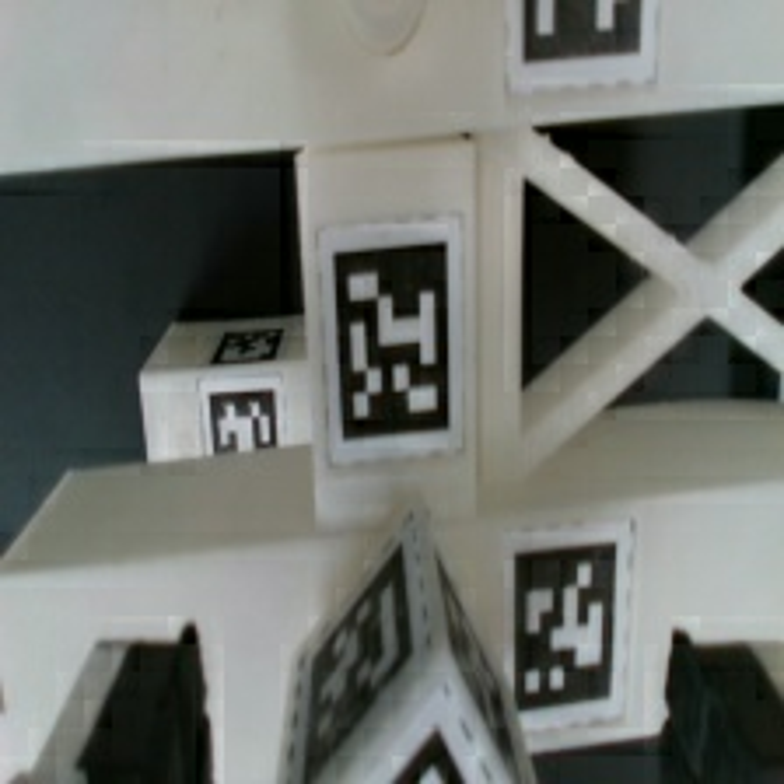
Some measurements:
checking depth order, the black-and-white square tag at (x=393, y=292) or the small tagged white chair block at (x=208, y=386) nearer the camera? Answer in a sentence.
That's the black-and-white square tag.
